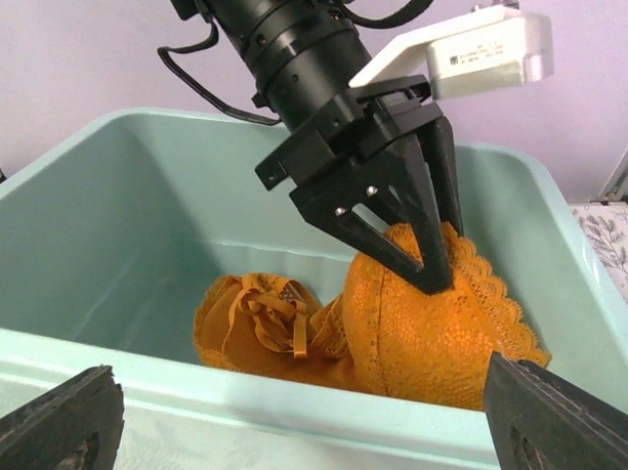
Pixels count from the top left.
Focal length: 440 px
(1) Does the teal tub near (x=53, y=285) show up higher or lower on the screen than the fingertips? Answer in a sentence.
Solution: In the frame, the teal tub near (x=53, y=285) appears higher than the fingertips.
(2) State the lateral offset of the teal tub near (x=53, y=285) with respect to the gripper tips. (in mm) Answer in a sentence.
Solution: Compared with the fingertips, the teal tub near (x=53, y=285) sits off to the side by 150 millimetres to the left.
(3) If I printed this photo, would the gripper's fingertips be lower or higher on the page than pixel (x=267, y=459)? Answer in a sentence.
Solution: In the photo, the gripper's fingertips appear higher than pixel (x=267, y=459).
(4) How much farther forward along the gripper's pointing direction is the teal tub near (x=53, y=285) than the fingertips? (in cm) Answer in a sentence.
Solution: Looking down the gripper's axis, the fingertips are behind the teal tub near (x=53, y=285) by 14 centimetres.
